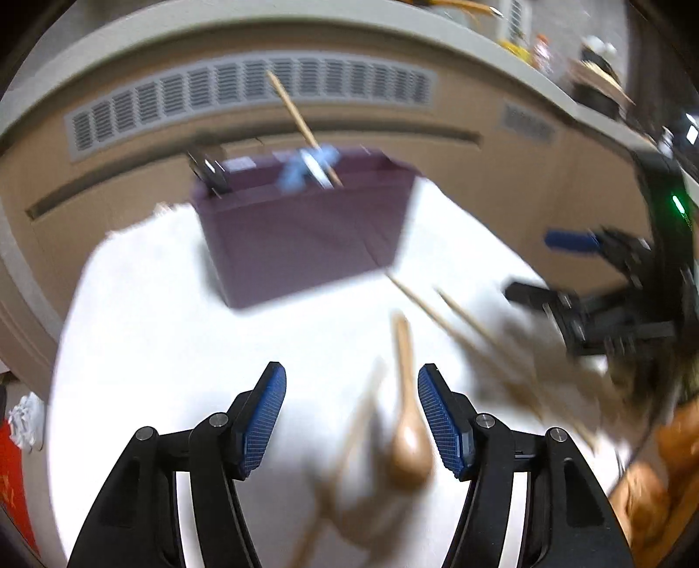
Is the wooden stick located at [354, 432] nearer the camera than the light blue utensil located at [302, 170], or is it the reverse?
wooden stick

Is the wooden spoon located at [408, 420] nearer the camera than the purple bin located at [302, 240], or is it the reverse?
wooden spoon

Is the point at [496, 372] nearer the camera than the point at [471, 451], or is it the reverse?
point at [471, 451]

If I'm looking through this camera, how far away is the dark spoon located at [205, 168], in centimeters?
17.1

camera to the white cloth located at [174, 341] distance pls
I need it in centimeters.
18.7

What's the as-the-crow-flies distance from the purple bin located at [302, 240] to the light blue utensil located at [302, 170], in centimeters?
6.3

